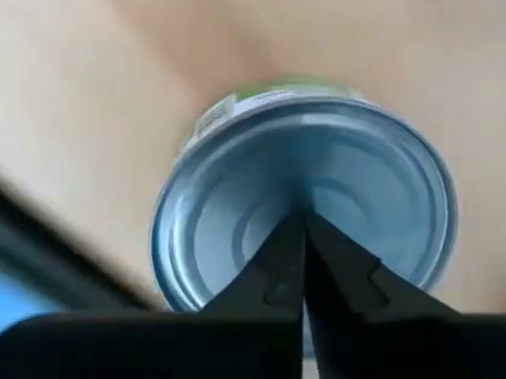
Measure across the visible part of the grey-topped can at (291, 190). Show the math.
Actual size ≈ 8.7 cm
Edge pixels: (157, 203), (449, 176)
Size in pixels = √((449 - 157)² + (203 - 176)²) = 293 px
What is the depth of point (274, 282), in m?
0.06
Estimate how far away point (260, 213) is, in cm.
11.4
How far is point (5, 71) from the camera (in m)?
0.10
